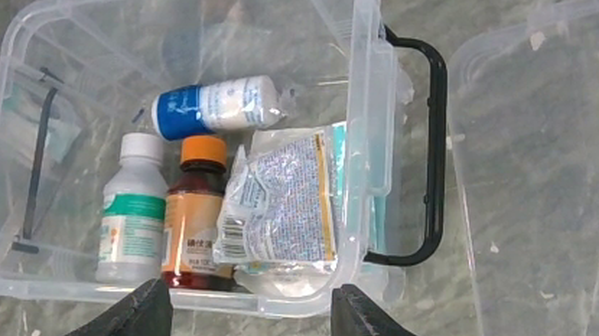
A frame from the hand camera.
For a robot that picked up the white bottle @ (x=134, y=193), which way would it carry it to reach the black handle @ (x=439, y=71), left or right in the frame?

right

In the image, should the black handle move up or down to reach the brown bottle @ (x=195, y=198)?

down

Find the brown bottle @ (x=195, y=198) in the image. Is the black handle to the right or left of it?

right

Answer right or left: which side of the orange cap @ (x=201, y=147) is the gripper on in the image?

right

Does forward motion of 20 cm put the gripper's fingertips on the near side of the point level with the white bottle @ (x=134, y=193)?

nope

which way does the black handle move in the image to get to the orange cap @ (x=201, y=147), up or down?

down

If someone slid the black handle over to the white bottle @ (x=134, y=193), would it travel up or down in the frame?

down

